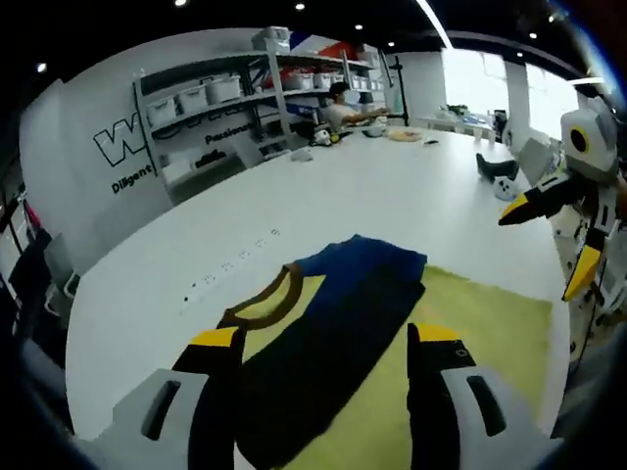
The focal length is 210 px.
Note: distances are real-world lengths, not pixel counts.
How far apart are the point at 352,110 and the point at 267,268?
231.6 cm

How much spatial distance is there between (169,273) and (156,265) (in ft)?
0.281

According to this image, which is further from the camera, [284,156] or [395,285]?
[284,156]

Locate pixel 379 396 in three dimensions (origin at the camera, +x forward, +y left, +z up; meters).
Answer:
(0.152, -0.060, -0.158)

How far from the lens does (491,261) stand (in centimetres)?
25.7

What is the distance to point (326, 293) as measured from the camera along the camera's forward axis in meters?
0.273

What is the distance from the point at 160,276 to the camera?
0.357 metres

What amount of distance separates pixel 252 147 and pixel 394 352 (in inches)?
81.11

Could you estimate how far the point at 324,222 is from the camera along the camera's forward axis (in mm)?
431

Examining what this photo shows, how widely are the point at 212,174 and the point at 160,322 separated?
6.253ft

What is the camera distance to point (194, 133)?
195.1 cm

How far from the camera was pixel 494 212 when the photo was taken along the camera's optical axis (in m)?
0.360

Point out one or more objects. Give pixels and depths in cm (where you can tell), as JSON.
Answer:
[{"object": "white table", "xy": [392, 196], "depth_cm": 48.5}, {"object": "lettered white wall", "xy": [88, 167]}]

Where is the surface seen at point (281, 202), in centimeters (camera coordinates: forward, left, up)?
(55.2, 9.8, 8.9)

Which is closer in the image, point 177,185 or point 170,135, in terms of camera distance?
point 177,185

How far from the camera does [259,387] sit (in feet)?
0.561

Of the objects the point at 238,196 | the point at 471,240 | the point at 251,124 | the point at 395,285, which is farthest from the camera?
the point at 251,124

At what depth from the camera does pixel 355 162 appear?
0.762m
